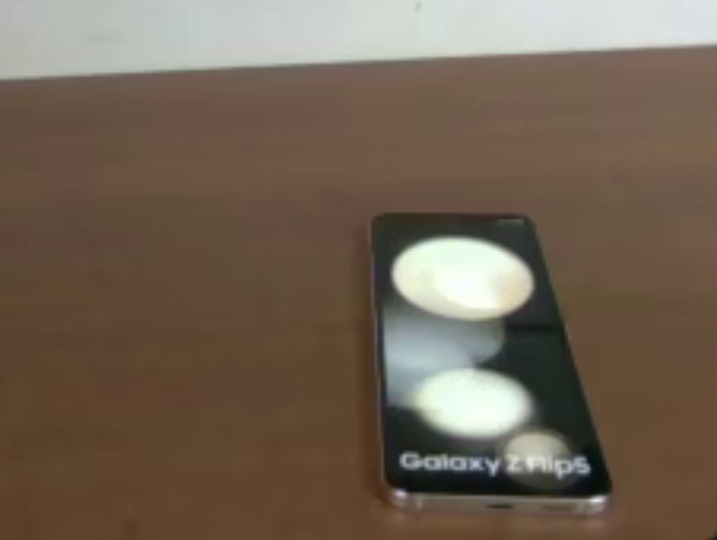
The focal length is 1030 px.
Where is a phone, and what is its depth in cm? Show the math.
Position in the image: (486, 427)
Edge pixels: (379, 369), (572, 359)
Span in the image = √((572 - 379)² + (369 - 359)²) = 193 px
Actual span ≈ 7.0 cm
Depth = focal length × actual span / span in the image = 1030 × 7.0 / 193 = 37.4 cm
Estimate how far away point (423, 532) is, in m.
0.31
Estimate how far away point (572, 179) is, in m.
0.50
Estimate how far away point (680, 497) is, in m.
0.32
